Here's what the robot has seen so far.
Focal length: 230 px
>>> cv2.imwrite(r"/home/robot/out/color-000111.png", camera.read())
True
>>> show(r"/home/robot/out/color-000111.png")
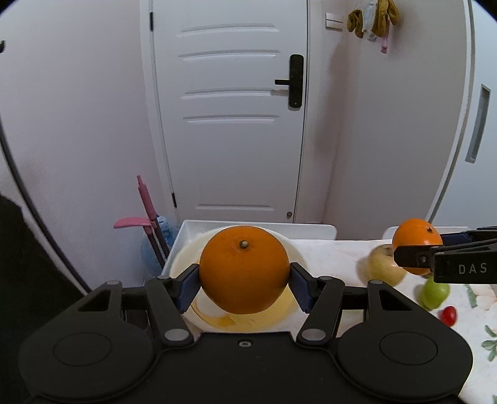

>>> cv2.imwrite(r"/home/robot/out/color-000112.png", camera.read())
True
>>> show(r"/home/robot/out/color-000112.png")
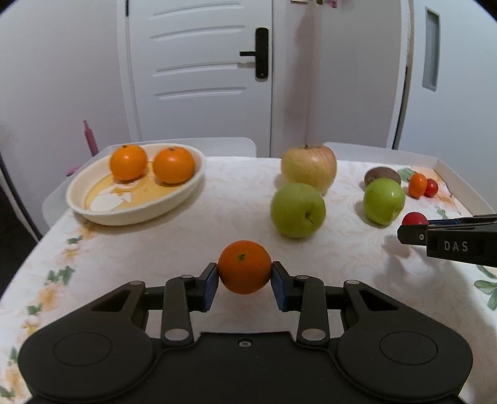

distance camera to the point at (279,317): 16.1 centimeters
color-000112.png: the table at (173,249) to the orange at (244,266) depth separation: 8.4 centimeters
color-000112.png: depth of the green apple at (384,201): 22.3 centimeters
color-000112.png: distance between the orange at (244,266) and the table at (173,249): 11.0 centimeters
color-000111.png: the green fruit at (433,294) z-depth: 25.5 centimeters
